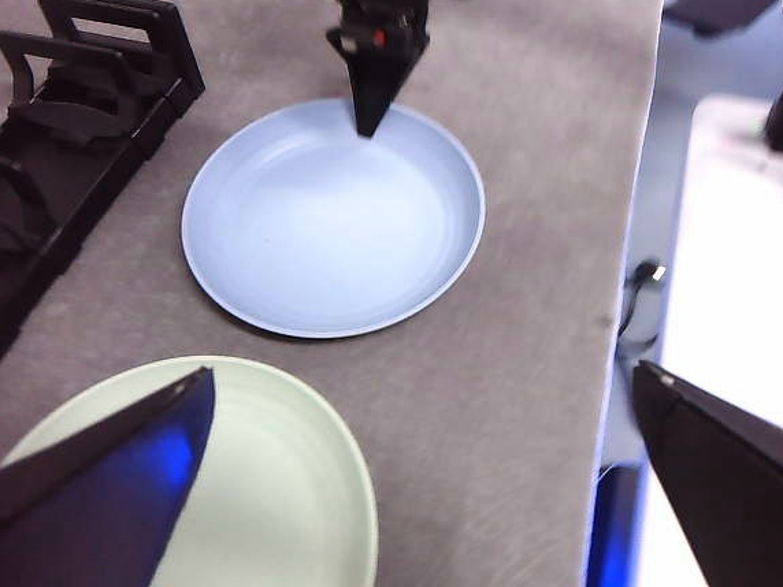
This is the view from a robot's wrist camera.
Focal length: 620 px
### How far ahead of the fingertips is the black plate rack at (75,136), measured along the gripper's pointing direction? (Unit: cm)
~36.1cm

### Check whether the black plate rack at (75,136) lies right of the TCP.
nope

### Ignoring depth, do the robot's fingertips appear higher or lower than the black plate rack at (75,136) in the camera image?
lower

